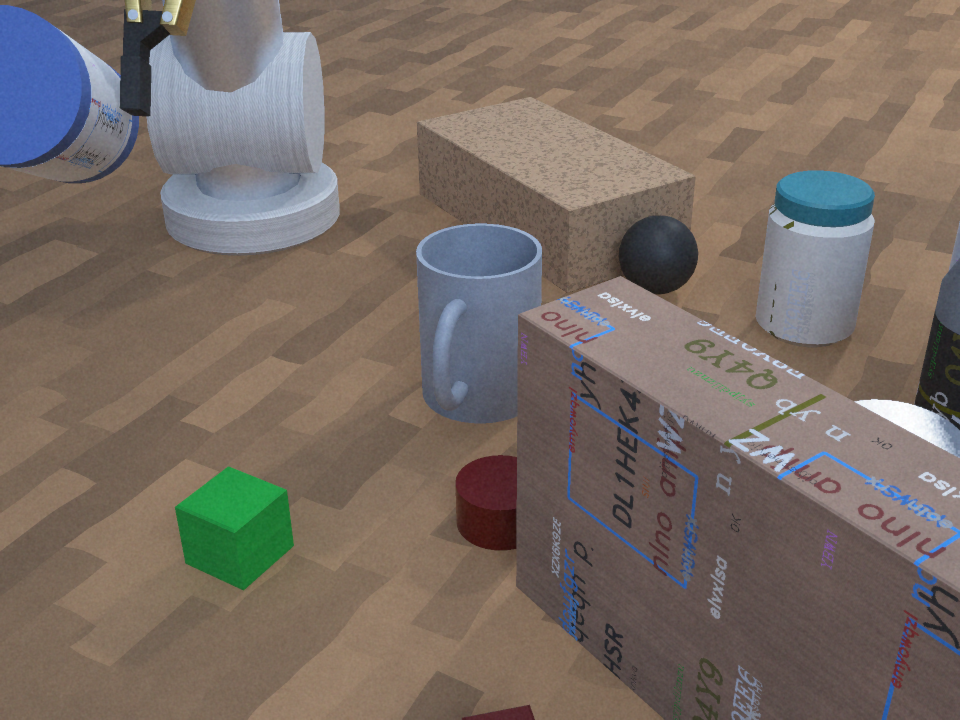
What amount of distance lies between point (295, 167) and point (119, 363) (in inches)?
8.73

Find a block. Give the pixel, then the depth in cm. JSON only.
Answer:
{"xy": [235, 527], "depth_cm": 55.6}

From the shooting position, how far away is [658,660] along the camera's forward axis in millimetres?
490

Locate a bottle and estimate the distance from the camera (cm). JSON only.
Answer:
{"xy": [58, 104], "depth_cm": 45.5}

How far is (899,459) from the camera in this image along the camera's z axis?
40.0 cm

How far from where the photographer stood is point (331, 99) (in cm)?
122.1

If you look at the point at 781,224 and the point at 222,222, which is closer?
the point at 781,224

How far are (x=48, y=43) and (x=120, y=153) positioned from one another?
0.313 ft

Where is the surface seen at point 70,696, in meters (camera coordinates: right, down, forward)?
(-0.184, 0.151, 0.517)

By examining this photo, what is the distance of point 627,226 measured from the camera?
33.21 inches

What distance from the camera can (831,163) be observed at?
1.051m

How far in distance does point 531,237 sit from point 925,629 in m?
0.384

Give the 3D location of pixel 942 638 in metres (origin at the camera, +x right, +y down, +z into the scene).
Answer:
(0.143, 0.086, 0.356)

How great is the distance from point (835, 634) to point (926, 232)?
2.005ft

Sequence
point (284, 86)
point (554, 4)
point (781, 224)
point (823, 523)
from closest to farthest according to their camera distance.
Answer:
point (823, 523) → point (781, 224) → point (284, 86) → point (554, 4)

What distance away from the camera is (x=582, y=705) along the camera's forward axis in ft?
1.672

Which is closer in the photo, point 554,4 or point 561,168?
point 561,168

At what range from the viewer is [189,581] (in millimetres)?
581

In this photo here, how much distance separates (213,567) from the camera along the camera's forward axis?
22.78 inches
